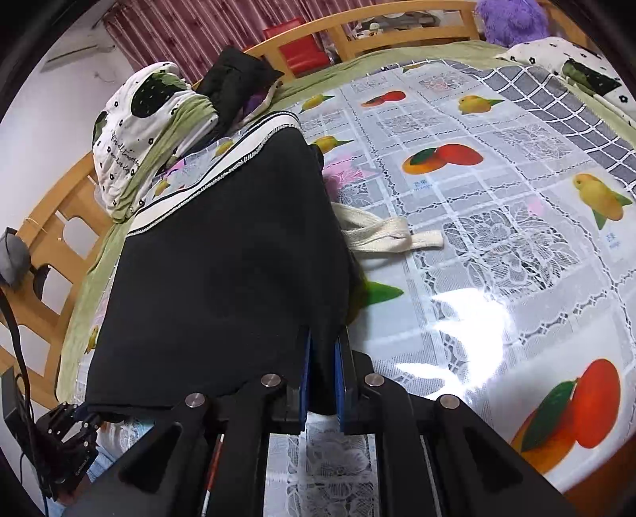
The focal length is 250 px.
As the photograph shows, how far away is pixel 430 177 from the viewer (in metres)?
0.192

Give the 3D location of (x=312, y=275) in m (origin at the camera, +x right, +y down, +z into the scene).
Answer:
(-0.005, 0.002, 0.133)

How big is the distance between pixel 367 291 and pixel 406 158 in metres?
0.157

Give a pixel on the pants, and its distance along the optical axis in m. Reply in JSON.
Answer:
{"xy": [222, 278], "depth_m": 0.159}

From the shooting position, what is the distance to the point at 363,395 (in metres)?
0.074

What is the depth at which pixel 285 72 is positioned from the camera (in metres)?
0.773

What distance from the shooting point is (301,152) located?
0.161 metres

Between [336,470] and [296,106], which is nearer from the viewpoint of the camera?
[336,470]

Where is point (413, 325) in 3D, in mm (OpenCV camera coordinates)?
(51, 30, 128)

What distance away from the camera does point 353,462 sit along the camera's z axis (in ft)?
0.321

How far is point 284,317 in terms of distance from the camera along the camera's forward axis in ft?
0.439

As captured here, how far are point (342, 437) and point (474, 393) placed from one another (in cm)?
7.2

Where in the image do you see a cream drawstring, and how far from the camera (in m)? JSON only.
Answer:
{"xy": [385, 234], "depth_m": 0.159}

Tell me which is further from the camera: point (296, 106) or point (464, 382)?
point (296, 106)

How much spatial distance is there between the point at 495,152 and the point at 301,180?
19.6 cm

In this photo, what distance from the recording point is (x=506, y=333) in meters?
0.100

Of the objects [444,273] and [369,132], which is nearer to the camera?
[444,273]

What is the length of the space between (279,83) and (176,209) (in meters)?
0.937

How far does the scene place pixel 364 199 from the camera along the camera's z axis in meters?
0.209
